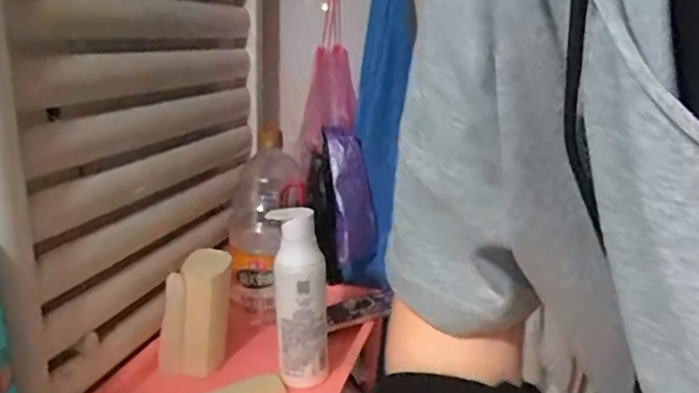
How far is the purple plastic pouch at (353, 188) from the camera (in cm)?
102.1
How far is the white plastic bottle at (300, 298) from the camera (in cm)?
74.7
